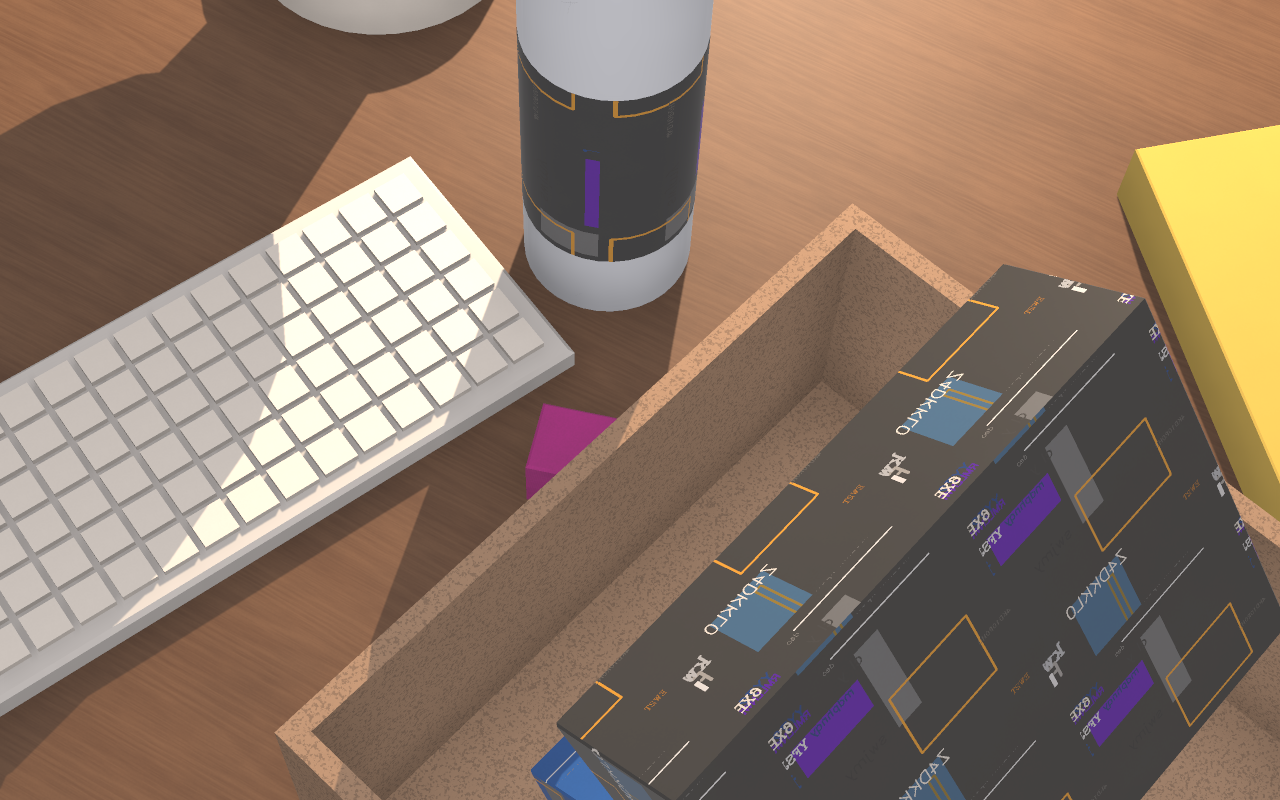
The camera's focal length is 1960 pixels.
**Question:** Distance of the spot at pixel 631,252 from camera < 2000 mm?
Options: No | Yes
**Answer:** Yes

**Question:** Distance of the spot at pixel 409,177 from camera < 500 mm?
Options: Yes | No
**Answer:** No

**Question:** Distance of the spot at pixel 1158,560 from camera < 1000 mm?
Options: No | Yes
**Answer:** Yes

**Question:** Distance of the spot at pixel 1203,571 from camera < 320 mm?
Options: Yes | No
**Answer:** No

**Question:** Distance of the spot at pixel 2,198 from camera < 2000 mm?
Options: Yes | No
**Answer:** Yes

**Question:** Distance of the spot at pixel 434,371 from camera < 600 mm?
Options: No | Yes
**Answer:** No

